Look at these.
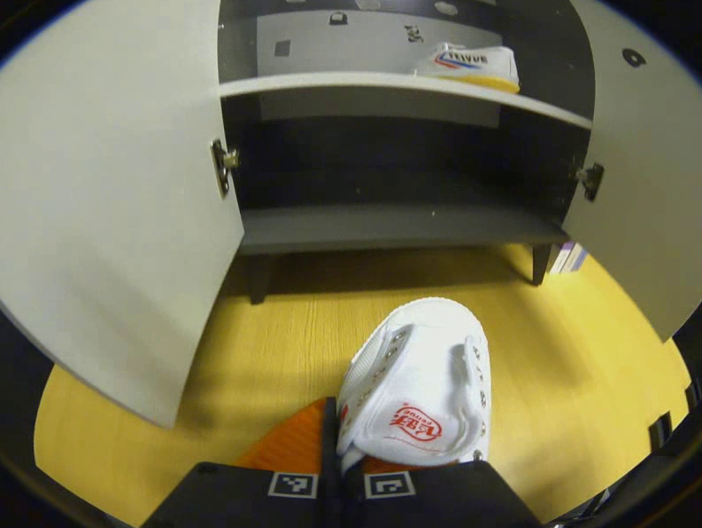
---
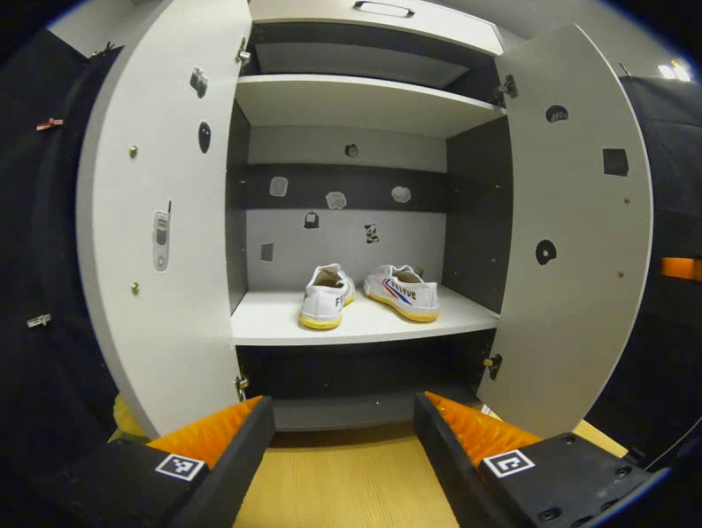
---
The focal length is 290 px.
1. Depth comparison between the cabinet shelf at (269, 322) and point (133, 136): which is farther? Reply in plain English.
Looks like the cabinet shelf at (269, 322).
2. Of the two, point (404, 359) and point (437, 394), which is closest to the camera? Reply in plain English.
Point (437, 394), it seems.
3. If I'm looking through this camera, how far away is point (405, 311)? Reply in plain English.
Estimated at 46.7 cm.
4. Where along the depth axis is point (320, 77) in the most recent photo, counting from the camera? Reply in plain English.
The depth is 36.8 cm.
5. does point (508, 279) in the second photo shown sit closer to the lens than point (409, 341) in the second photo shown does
yes
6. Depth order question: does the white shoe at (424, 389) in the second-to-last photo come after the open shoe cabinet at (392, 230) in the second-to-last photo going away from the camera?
no
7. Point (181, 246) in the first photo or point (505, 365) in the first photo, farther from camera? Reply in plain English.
The more distant is point (505, 365) in the first photo.
